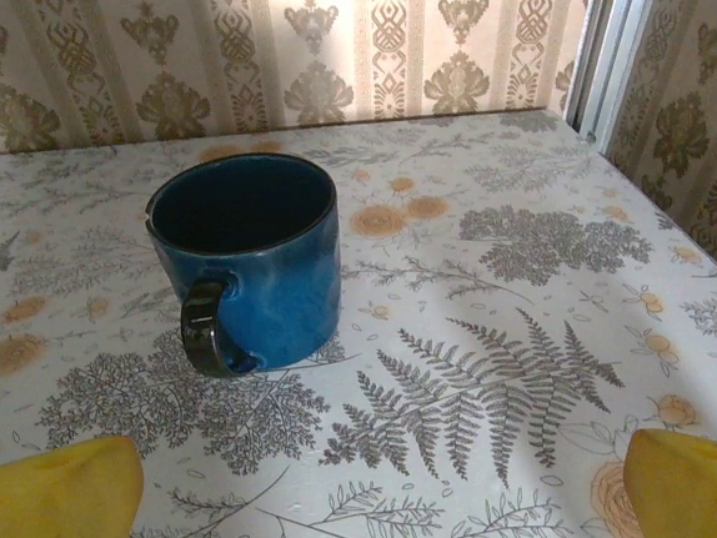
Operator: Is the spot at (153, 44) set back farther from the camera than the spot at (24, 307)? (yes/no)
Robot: Yes
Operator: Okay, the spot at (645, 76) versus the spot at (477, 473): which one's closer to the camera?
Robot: The spot at (477, 473)
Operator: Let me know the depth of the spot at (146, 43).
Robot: 44.2 cm
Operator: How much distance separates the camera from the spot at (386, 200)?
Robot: 38.6 cm
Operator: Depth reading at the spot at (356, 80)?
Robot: 48.6 cm
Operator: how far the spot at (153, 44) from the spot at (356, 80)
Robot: 18.9 cm
